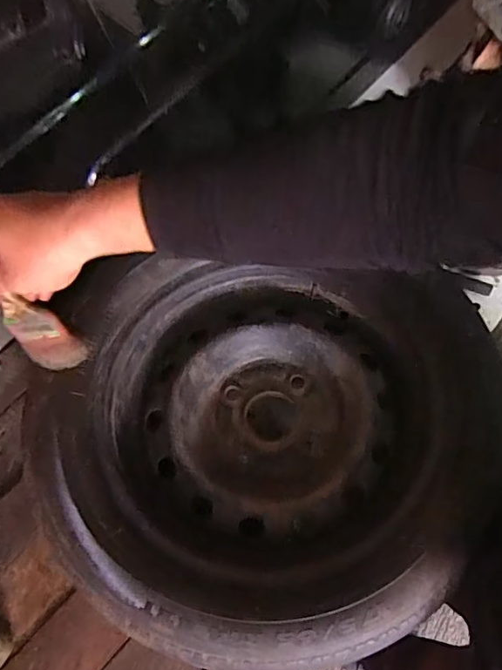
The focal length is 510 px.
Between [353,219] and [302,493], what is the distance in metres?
0.332

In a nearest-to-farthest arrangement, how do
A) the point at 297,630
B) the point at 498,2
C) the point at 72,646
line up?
1. the point at 297,630
2. the point at 72,646
3. the point at 498,2

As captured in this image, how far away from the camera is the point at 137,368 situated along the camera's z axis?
24.27 inches

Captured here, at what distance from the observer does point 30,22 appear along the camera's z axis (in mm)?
480

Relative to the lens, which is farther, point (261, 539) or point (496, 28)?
point (496, 28)

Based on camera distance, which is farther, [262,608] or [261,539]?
[261,539]

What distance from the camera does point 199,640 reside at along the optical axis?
0.431m

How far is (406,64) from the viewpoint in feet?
3.151

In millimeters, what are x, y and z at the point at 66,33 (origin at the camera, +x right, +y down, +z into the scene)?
(-149, -237, 499)

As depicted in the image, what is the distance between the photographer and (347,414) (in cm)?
59.7

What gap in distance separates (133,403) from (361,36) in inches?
31.51

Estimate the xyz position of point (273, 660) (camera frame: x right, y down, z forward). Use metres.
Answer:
(0.020, 0.307, 0.425)

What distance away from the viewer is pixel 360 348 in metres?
0.610

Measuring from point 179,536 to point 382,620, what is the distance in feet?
0.715

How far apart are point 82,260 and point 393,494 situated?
0.376 metres

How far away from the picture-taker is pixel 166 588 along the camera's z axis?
0.455m

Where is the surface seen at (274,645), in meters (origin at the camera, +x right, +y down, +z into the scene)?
(0.021, 0.289, 0.422)

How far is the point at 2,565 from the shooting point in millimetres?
636

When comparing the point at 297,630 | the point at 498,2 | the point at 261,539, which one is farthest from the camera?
the point at 498,2

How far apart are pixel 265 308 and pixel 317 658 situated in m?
0.422

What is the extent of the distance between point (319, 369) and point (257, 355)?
0.078 m

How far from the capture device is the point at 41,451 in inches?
20.65

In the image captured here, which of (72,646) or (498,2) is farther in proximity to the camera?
(498,2)
